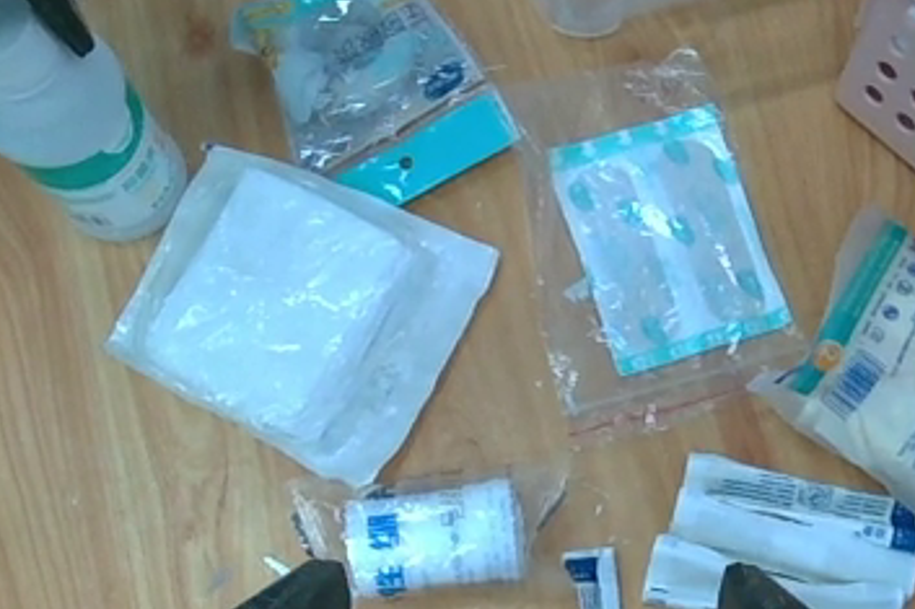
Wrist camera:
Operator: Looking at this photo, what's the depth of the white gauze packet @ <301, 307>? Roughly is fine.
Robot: The z-distance from the camera to the white gauze packet @ <301, 307> is 34 cm.
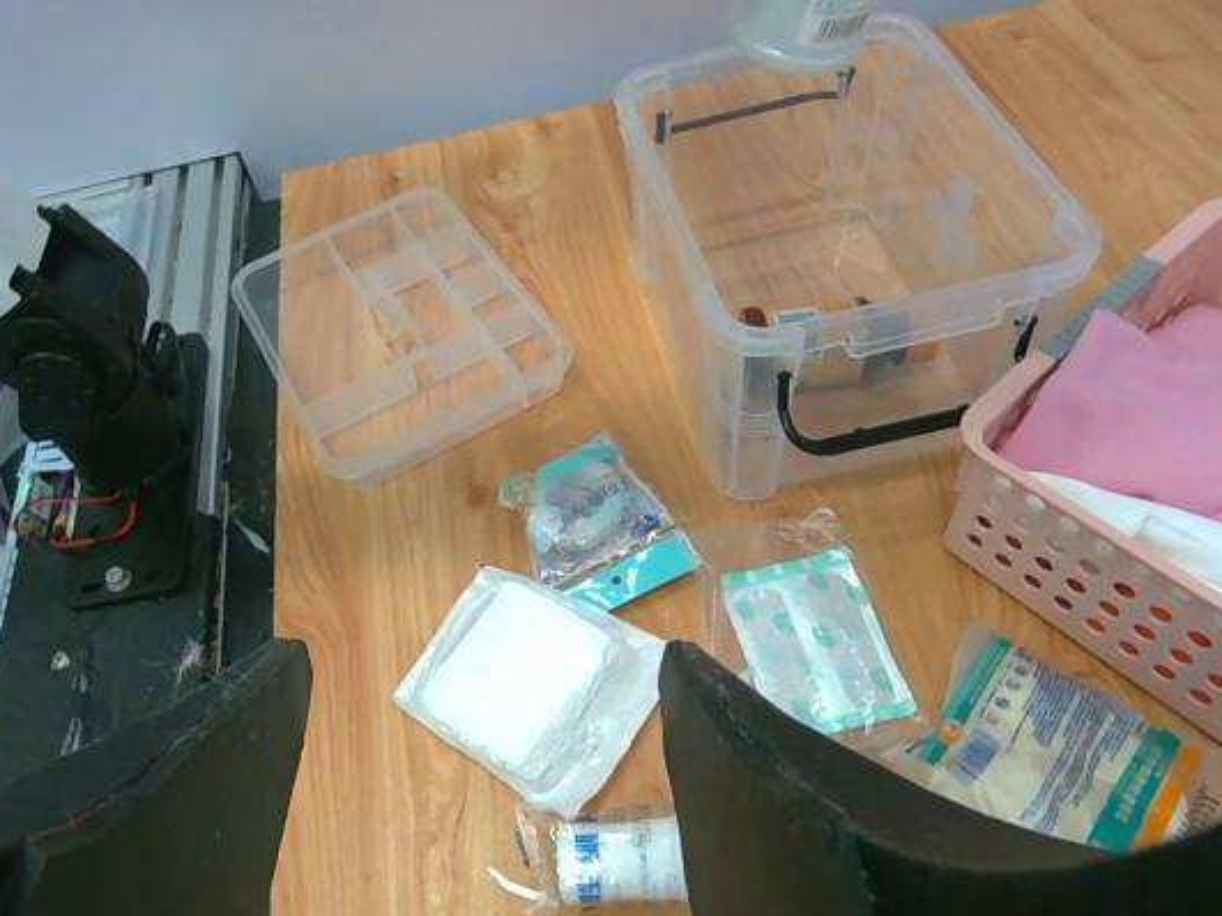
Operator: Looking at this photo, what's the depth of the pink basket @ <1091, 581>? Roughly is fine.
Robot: The z-distance from the camera to the pink basket @ <1091, 581> is 36 cm.
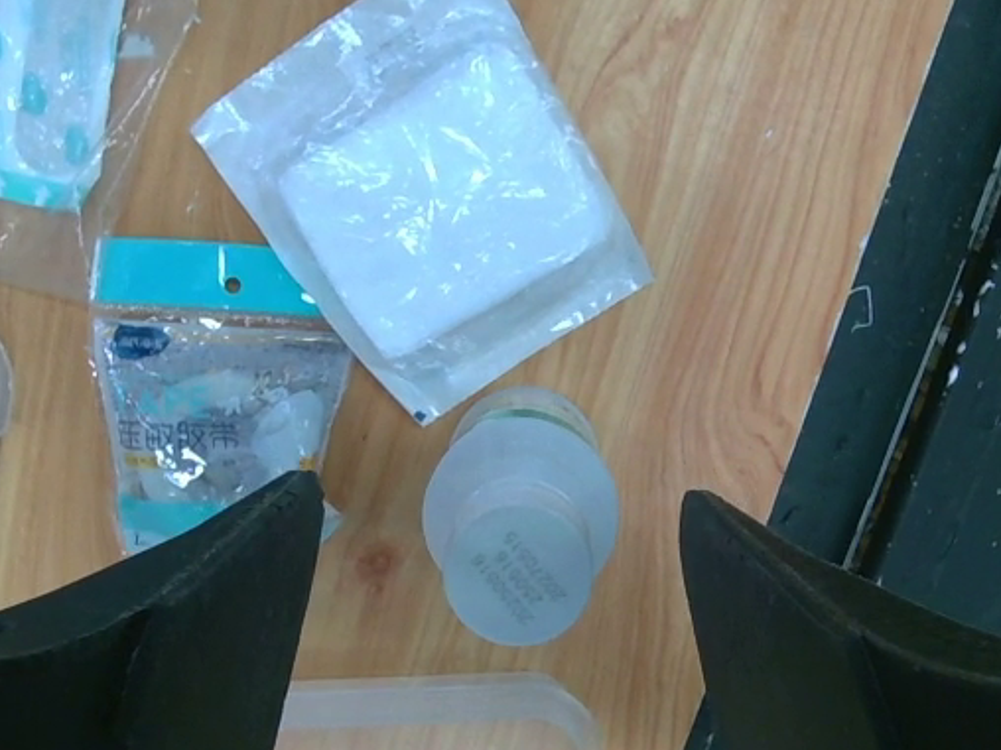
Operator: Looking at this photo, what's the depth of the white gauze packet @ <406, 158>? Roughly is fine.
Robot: The z-distance from the camera to the white gauze packet @ <406, 158> is 21 cm.
